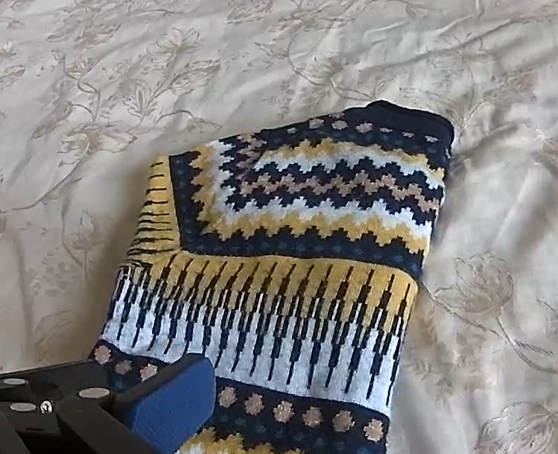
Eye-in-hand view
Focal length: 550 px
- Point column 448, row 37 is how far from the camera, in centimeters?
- Roughly 52.3 cm from the viewpoint.
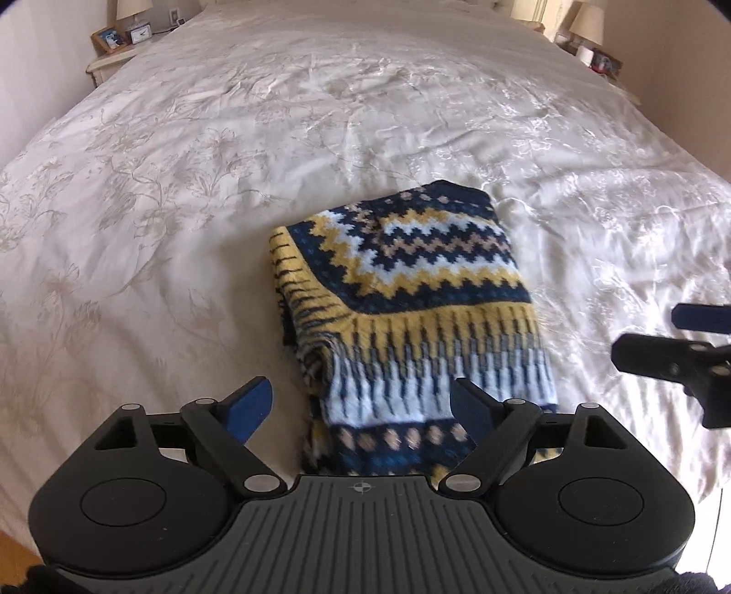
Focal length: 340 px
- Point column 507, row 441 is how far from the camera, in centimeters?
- Roughly 7.5 cm from the viewpoint.
